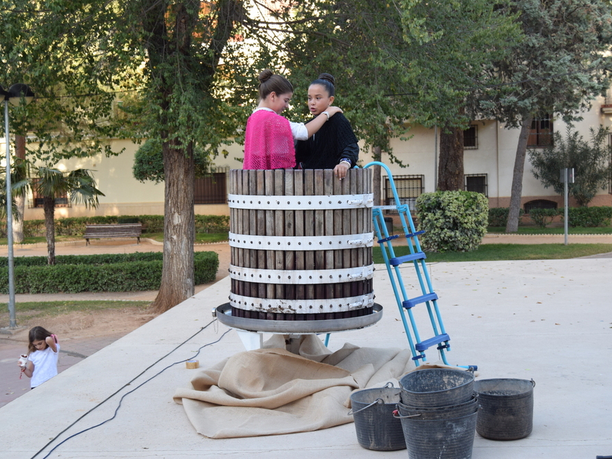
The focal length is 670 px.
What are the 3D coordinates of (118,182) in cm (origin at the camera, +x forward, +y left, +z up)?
(3416, 961, 243)

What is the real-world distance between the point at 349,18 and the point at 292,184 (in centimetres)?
772

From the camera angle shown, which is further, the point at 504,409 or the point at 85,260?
the point at 85,260

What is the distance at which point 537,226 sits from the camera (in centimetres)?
2872

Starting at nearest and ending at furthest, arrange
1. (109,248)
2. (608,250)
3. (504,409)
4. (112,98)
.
(504,409), (112,98), (608,250), (109,248)

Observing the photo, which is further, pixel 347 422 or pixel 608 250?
pixel 608 250

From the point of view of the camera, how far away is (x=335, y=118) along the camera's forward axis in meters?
5.05

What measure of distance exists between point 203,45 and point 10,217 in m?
4.72

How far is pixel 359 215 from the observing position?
4.76 metres

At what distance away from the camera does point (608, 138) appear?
97.9ft

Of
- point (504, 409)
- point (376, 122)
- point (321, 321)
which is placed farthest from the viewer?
point (376, 122)

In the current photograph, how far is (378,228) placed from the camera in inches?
216

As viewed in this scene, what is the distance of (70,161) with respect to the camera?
3376cm

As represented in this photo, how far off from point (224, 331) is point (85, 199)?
11679mm

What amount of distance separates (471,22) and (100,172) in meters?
26.4

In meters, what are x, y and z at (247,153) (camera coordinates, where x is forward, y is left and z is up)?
(4.91, 0.43, 0.56)

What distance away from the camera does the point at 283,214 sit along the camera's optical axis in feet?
15.1

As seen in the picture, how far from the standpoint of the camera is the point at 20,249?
26437 millimetres

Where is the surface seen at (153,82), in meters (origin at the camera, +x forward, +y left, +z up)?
(11.21, 2.56, 2.47)

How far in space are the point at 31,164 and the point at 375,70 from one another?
26.1 feet

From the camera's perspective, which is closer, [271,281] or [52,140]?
[271,281]

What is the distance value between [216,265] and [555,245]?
382 inches

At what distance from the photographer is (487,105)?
21135mm
